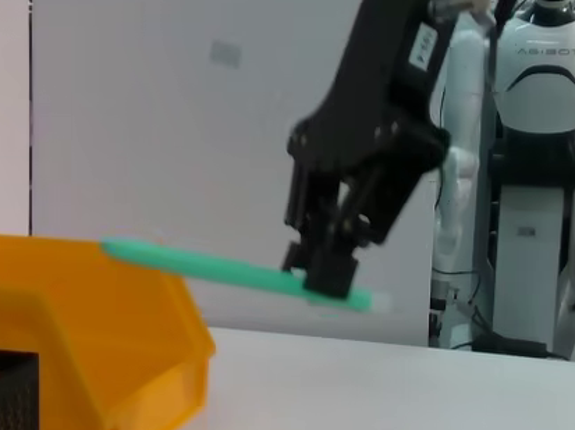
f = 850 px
Distance of the spot at pixel 501,230 from the lens?
[1] 1.62 metres
[2] 2.43 metres
=> 2
How far off is the spot at pixel 7,42 from the spot at pixel 564,191?
[1] 1.33 metres
[2] 1.89 metres
=> 2
What's the depth to the spot at pixel 263,152?
[1] 0.43 metres
[2] 0.80 metres
=> 2
